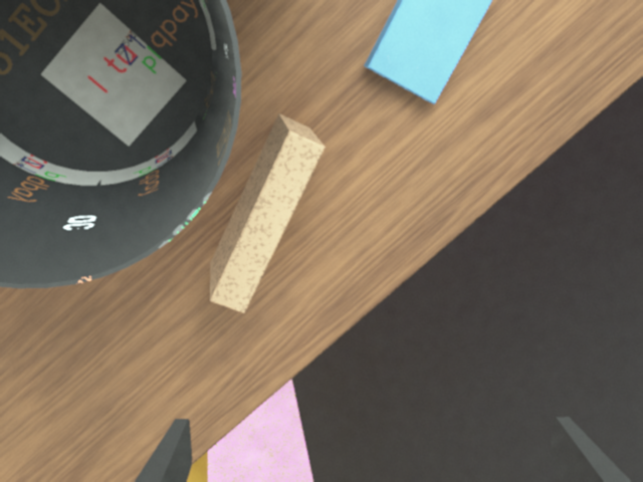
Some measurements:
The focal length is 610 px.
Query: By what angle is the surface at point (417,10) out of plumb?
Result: 90 degrees
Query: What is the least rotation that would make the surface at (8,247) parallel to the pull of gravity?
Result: 1 degree
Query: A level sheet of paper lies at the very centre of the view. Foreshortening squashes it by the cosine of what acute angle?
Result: 23 degrees
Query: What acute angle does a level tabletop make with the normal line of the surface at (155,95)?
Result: 90 degrees
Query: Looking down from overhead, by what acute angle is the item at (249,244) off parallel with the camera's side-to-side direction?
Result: 64 degrees
